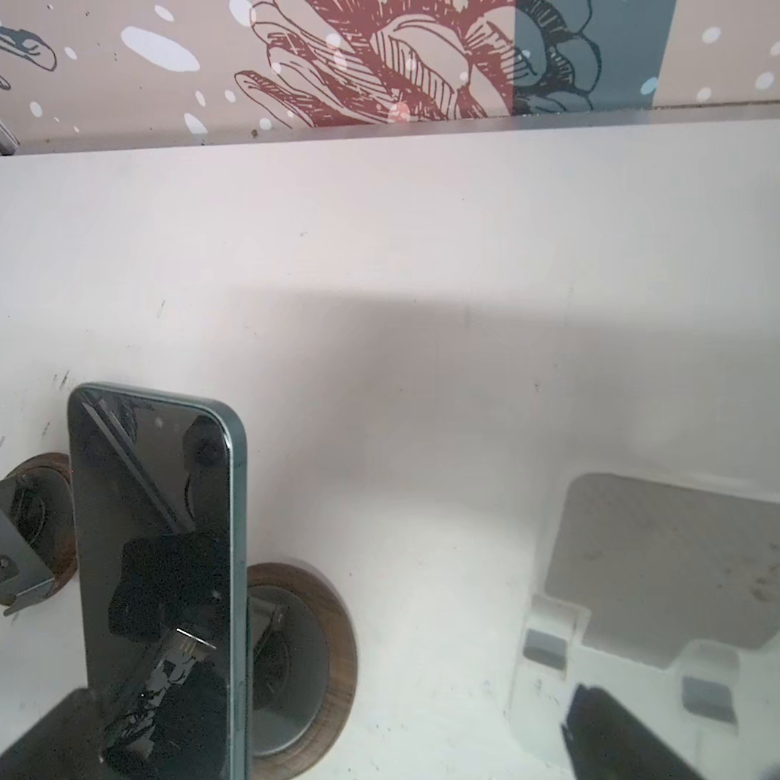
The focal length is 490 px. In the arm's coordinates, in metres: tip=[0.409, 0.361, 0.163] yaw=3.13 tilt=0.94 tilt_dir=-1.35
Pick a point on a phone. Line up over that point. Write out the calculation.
Phone: at (159, 455)
Where the gripper would land: (430, 690)
Gap right in the picture ≈ -0.063 m
Gap up in the picture ≈ 0.064 m
Picture right, in the arm's axes = (cos(yaw), sin(yaw)) = (cos(3.13), sin(3.13)) = (-1.000, 0.012)
Picture up, in the arm's axes = (-sin(yaw), cos(yaw)) = (-0.012, -1.000)
Move = gap right × picture right + gap up × picture up = -0.063 × (-1.000, 0.012) + 0.064 × (-0.012, -1.000) = (0.062, -0.065) m
Target = tip + move = (0.409, 0.361) + (0.062, -0.065) = (0.471, 0.296) m
Distance to move = √(0.062² + (-0.065)²) = 0.090 m
Lined up to begin with (within 0.02 m)? 0.090 ≥ 0.02, so no
